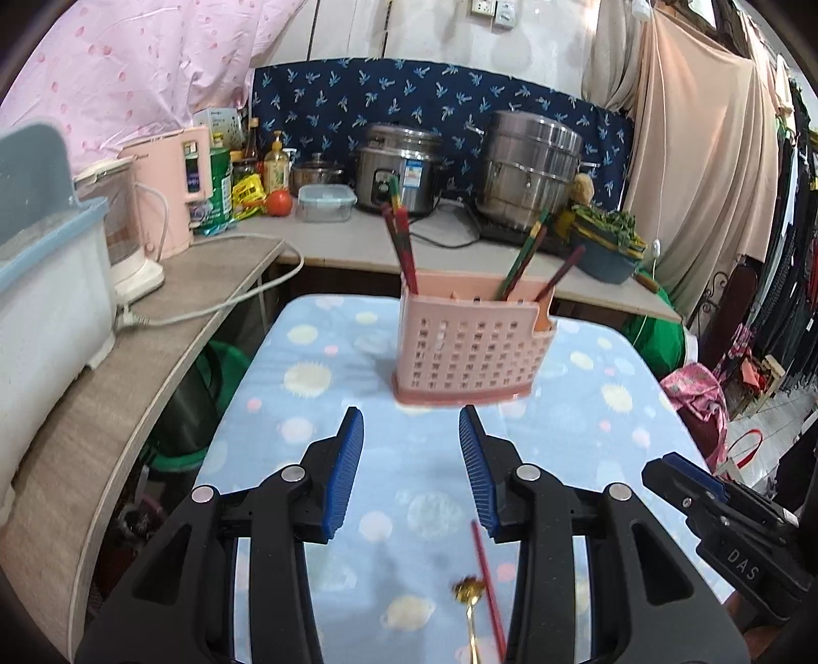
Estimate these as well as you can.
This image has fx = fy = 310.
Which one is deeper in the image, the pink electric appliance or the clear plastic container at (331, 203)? the clear plastic container
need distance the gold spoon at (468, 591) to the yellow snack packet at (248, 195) 97.2 centimetres
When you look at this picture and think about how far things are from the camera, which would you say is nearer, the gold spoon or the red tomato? the gold spoon
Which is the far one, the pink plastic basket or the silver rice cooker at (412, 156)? the silver rice cooker
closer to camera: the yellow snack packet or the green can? the green can
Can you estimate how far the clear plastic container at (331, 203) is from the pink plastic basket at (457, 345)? 56.0 centimetres
